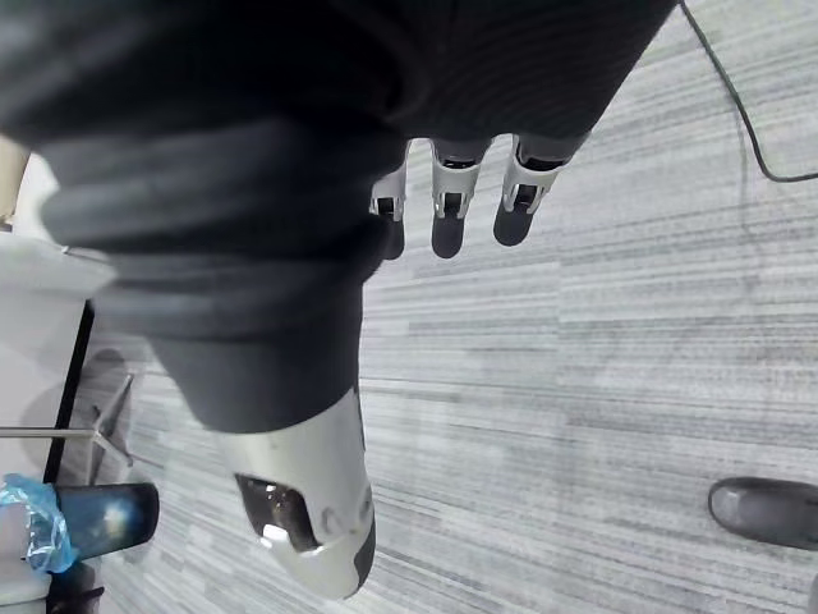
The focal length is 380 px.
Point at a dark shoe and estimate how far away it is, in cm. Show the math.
Pixel: (757, 508)
Edges: (761, 542), (767, 479)
Size in the image = sqrt((767 - 761)**2 + (542 - 479)**2) = 63 px
True size ~ 7.0 cm
Distance from the camera = focal length * true size / size in the image = 380 * 7.0 / 63 = 42.2 cm
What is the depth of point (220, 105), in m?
0.036
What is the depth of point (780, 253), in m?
0.477
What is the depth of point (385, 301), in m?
0.838
